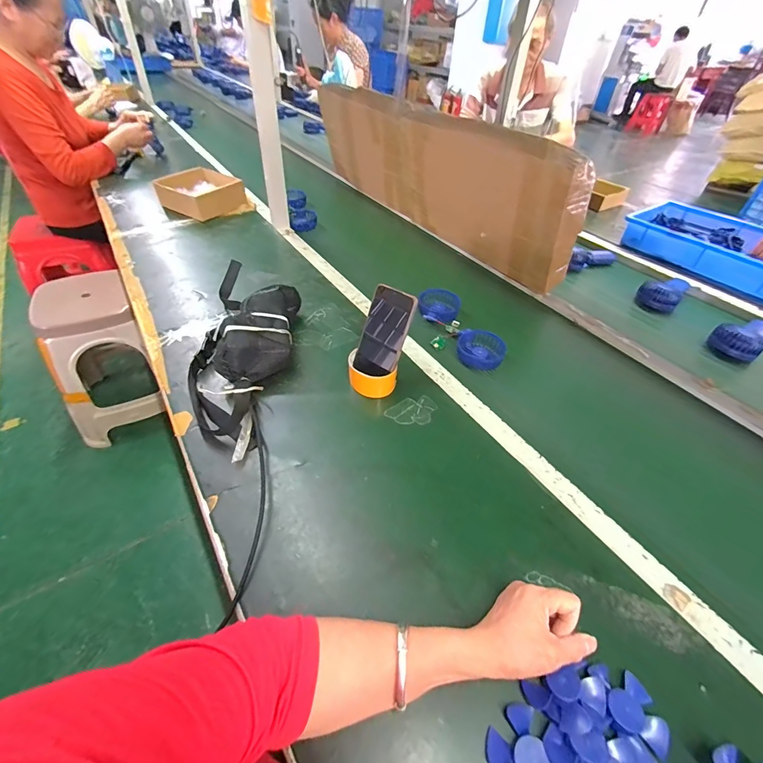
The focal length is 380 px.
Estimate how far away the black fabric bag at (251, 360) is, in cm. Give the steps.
Edges: (275, 284), (212, 446)
Real size ≈ 30.0 cm
Size in pixels = √((275 − 212)² + (446 − 284)²) = 174 px
Distance = focal length × real size ÷ size in pixels = 380 × 30.0 ÷ 174 = 65.5 cm
